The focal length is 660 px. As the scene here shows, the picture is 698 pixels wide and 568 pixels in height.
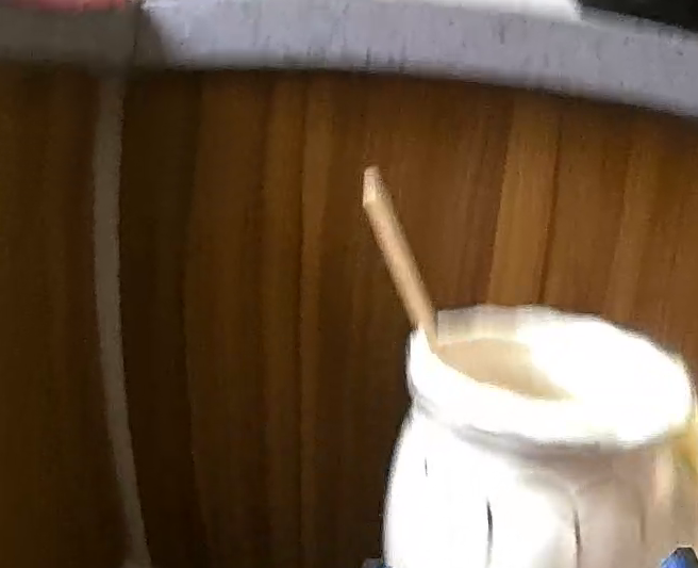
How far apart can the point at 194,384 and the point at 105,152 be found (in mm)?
167

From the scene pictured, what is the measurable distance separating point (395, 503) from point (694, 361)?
11.50 inches

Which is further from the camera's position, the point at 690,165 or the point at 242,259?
the point at 242,259

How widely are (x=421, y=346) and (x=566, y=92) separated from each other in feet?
0.800

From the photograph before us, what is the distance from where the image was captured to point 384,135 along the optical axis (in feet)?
1.275

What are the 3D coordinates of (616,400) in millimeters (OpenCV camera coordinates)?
(86, 37, 196)

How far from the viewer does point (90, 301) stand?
424 millimetres

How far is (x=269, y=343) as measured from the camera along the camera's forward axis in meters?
0.429

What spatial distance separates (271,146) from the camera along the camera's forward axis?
400mm

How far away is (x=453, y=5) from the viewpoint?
0.340 m

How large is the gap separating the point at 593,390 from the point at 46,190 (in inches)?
12.38

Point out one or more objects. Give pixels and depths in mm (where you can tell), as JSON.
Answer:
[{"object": "wooden chopstick", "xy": [400, 261]}, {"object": "grey counter", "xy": [533, 37], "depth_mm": 336}, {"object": "taller jar", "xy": [533, 549], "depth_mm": 153}]

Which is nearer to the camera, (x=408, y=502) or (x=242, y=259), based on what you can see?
(x=408, y=502)

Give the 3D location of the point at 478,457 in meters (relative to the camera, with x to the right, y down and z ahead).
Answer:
(0.033, 0.044, 0.161)

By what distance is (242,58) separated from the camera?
0.364 m

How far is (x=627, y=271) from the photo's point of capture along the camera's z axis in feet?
1.256

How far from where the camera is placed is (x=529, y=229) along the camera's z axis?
387 mm

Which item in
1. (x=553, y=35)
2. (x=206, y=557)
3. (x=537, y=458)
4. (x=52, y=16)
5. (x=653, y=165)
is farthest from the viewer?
(x=206, y=557)
